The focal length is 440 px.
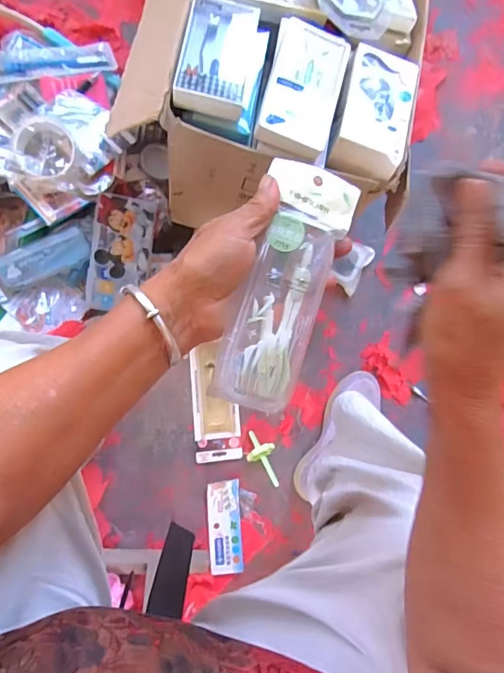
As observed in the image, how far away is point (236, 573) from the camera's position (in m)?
0.726

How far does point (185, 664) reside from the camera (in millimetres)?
243

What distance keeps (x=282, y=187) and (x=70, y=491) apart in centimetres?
26.5

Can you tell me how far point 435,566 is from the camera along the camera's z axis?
0.901 feet

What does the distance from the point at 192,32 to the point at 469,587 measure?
0.579 meters

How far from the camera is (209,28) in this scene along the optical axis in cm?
50.8

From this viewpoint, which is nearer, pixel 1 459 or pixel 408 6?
pixel 1 459

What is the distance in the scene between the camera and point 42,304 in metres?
0.689

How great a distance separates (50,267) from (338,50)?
499mm

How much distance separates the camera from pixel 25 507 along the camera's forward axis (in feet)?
0.829

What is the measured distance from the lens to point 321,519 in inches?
18.38

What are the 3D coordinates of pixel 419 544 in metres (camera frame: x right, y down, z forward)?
(0.109, 0.136, 0.289)

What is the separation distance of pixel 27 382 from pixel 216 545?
1.914 ft

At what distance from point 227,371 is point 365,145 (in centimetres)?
36.1

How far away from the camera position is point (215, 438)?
746 mm

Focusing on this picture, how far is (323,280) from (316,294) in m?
0.011

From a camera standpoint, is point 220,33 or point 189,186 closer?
point 220,33

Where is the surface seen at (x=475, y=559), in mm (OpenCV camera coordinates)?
(129, 129, 256)

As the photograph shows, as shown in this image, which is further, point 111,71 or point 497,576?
point 111,71

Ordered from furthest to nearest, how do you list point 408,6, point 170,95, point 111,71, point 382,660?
point 111,71
point 408,6
point 170,95
point 382,660

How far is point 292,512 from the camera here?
2.488ft

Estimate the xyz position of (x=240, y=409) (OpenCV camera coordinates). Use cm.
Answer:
(-1.9, 12.5, 75.5)

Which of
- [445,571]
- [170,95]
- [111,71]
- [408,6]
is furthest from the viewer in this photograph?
[111,71]
